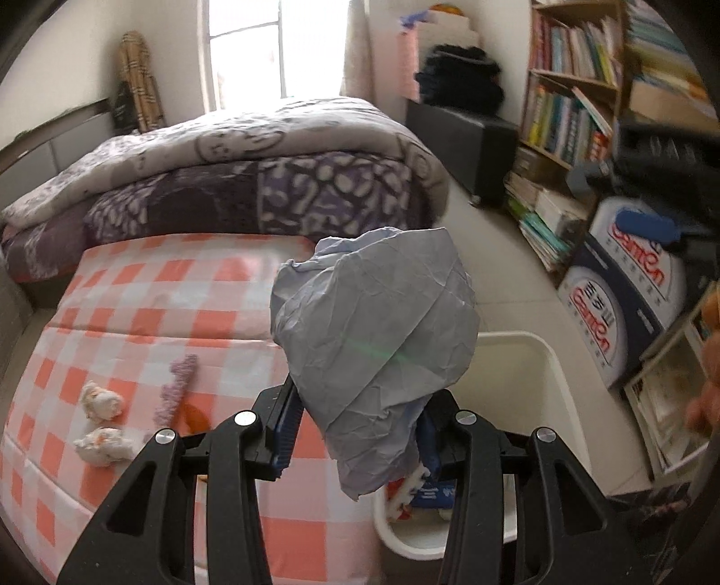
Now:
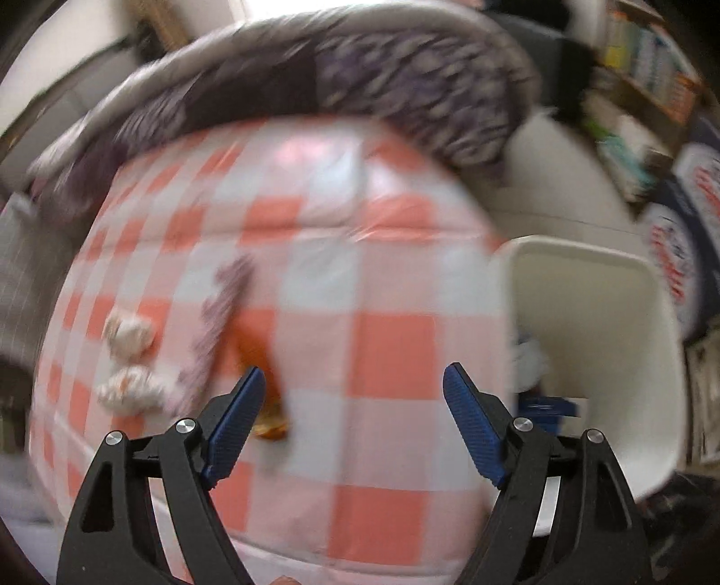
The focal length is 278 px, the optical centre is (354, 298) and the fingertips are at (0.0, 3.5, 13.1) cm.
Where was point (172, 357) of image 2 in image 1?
[138, 424]
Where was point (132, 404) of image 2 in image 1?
[106, 455]
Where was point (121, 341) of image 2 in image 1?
[98, 406]
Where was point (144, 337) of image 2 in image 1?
[116, 407]
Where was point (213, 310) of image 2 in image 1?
[168, 393]
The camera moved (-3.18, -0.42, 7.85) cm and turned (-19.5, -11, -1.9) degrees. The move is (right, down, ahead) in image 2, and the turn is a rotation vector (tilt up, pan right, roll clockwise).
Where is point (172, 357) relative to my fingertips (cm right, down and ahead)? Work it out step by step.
In image 1: (138, 424)
Lens distortion: too large to triangulate
Depth by eye: about 18.9 cm
Right of the camera: about -15.0 cm
Down from the camera: about 4.8 cm
From the fingertips = (right, down, depth) - fingertips = (-15.0, 4.8, 18.9) - (0.0, 3.5, 13.1) = (-15.0, 1.3, 5.8) cm
Between the fingers? no
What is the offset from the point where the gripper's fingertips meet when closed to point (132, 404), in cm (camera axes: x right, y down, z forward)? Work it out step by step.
In image 1: (106, 455)
Lens distortion: too large to triangulate
Depth by eye: about 15.3 cm
Right of the camera: about -17.3 cm
Down from the camera: about 8.2 cm
From the fingertips = (right, down, depth) - fingertips = (-17.3, 8.2, 15.3) - (0.0, 3.5, 13.1) = (-17.3, 4.7, 2.2) cm
Between the fingers? no
